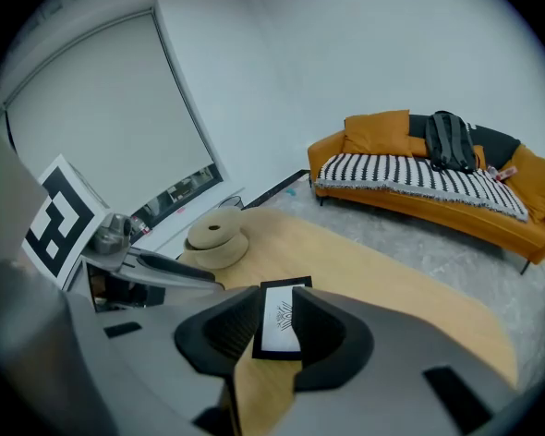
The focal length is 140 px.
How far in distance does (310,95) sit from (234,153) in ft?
3.19

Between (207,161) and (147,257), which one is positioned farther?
(207,161)

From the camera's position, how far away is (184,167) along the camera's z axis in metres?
1.09

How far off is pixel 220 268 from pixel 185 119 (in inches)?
51.69

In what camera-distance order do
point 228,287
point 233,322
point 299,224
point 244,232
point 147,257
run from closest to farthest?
point 233,322
point 147,257
point 228,287
point 299,224
point 244,232

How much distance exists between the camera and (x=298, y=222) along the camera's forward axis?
1.377 ft

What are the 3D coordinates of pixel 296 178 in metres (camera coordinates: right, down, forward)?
(0.305, -0.510, 1.751)

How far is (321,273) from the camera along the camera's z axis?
265mm

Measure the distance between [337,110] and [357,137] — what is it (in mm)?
414

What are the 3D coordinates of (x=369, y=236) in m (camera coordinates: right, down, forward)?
(0.615, 0.114, 0.775)

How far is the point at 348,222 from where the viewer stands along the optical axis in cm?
92.7

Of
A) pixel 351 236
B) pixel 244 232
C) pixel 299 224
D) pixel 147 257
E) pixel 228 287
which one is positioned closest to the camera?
pixel 147 257

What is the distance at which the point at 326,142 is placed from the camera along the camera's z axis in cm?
89.4

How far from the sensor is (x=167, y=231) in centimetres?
104.6

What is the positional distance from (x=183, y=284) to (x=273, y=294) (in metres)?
0.20

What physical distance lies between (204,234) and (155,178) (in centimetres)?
107.2

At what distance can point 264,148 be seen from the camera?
1360 mm

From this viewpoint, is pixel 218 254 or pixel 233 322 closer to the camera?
pixel 233 322

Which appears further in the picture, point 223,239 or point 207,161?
point 207,161

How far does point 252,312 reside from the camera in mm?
92

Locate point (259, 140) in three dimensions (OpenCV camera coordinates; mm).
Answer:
(-136, -778, 1296)

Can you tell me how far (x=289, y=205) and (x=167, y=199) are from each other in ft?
4.10

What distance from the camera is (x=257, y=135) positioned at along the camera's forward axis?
4.145 feet
